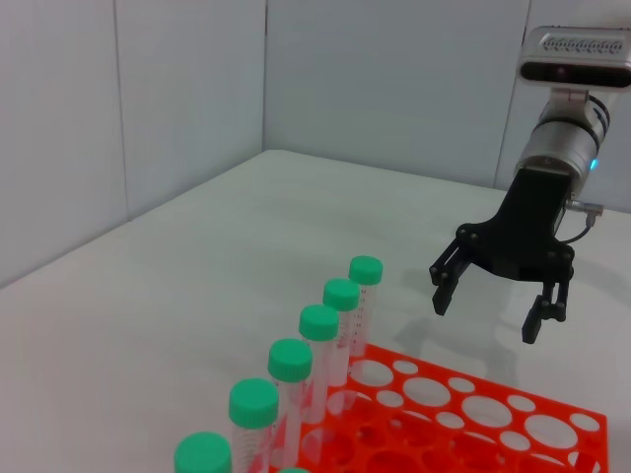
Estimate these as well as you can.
1. Point (471,112) closer than point (81,454)?
No.
2. Give me the difference in range between point (181,185) and point (69,68), the first being farther.
23.5 cm.
3. I'd like the distance from the camera to point (393,361).
39.7 cm.
4. Need depth of point (506,250) from the camera.
46.6 cm.
5. How far is it from point (471,112) over to point (393,361)?
60.3 cm.
6. How far off is point (246,22) from whoever took this picture?
88.1 cm.
7. How distant is point (81,454) from point (181,185)?
47.6 cm.
